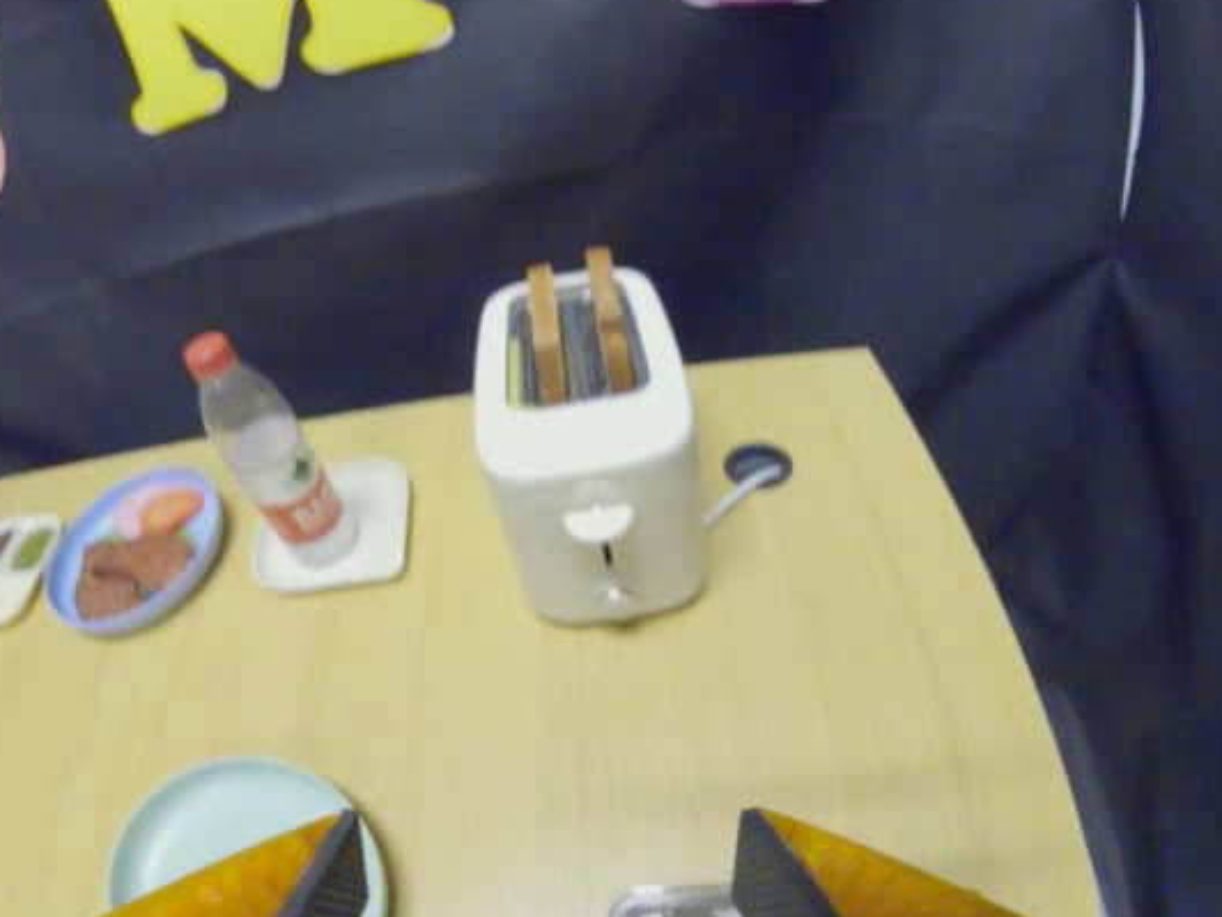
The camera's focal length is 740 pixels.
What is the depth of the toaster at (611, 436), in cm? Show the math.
Physical size ≈ 11.7 cm
Opposite edges: (486, 476), (694, 411)
Size in pixels = √((694 − 486)² + (476 − 411)²) = 218 px
Depth = focal length × physical size ÷ size in pixels = 740 × 11.7 ÷ 218 = 39.7 cm
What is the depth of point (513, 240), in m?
0.69
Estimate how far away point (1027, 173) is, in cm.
56.6
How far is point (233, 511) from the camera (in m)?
0.64
